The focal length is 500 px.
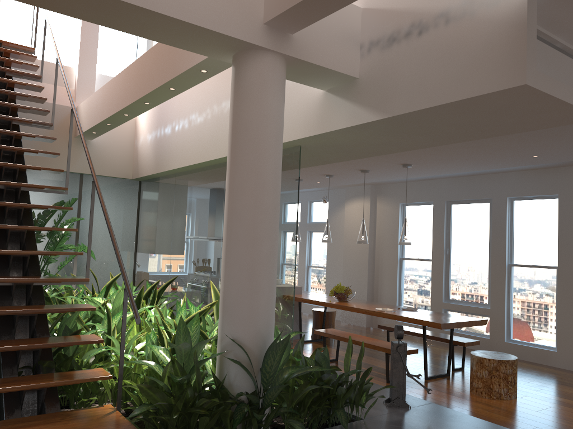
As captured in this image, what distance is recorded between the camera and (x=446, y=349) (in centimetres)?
756

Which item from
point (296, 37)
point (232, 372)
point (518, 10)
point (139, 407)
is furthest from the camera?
point (296, 37)

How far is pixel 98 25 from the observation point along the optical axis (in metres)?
6.53

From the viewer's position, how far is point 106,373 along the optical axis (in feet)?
9.26

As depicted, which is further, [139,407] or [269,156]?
[269,156]

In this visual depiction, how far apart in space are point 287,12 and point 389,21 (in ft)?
2.49

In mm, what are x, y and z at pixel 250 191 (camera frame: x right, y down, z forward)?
(-200, -131, 2789)

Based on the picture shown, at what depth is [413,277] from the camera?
8.77 m

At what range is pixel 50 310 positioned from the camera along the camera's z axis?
2.97 metres

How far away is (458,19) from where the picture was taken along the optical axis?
266 cm

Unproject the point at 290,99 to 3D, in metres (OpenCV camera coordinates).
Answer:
(0.03, -0.90, 3.86)

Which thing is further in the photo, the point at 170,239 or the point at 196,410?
the point at 170,239

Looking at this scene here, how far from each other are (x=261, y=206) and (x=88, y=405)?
5.37 feet

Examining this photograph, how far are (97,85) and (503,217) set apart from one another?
6.08m

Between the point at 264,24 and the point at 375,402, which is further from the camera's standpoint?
the point at 375,402

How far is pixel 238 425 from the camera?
271 cm

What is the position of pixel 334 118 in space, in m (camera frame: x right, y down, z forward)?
(0.33, -0.66, 3.41)

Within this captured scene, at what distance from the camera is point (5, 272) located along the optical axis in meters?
3.22

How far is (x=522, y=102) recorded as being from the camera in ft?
8.55

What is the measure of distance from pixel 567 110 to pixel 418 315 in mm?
3673

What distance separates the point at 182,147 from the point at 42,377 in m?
3.19

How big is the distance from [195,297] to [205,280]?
29 cm

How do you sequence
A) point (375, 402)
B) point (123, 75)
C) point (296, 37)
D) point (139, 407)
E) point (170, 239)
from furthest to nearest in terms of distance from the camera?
point (170, 239) > point (123, 75) > point (375, 402) > point (296, 37) > point (139, 407)
